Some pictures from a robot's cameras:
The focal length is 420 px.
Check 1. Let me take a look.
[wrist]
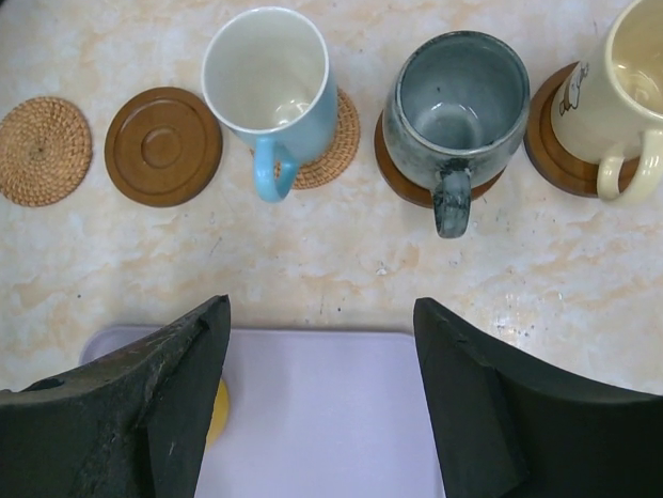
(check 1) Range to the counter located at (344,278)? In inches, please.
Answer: Around 13.7 inches.
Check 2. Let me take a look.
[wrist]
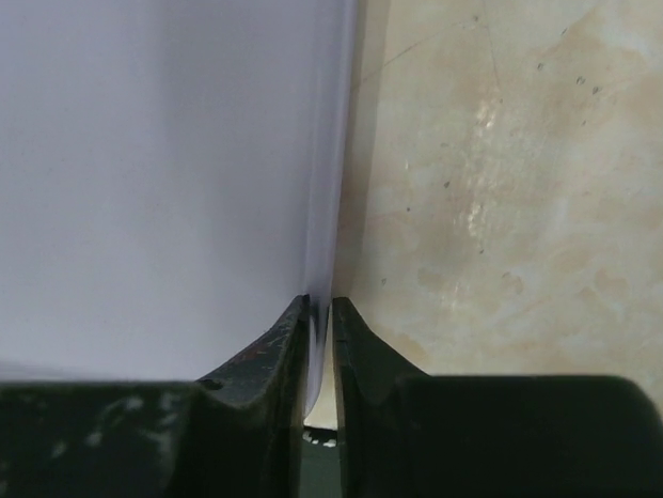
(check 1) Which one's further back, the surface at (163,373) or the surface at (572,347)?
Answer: The surface at (572,347).
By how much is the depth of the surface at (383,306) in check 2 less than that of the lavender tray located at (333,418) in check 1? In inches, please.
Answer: 7.2 inches.
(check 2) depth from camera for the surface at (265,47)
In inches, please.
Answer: Around 5.0 inches.
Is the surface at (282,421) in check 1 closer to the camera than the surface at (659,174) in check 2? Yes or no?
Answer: No.
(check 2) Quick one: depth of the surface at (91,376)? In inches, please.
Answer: Around 6.8 inches.
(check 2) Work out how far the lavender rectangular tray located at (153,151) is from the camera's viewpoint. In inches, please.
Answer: Around 5.5 inches.
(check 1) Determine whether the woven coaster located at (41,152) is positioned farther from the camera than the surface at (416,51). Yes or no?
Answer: Yes.
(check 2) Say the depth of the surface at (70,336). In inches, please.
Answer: Around 6.6 inches.
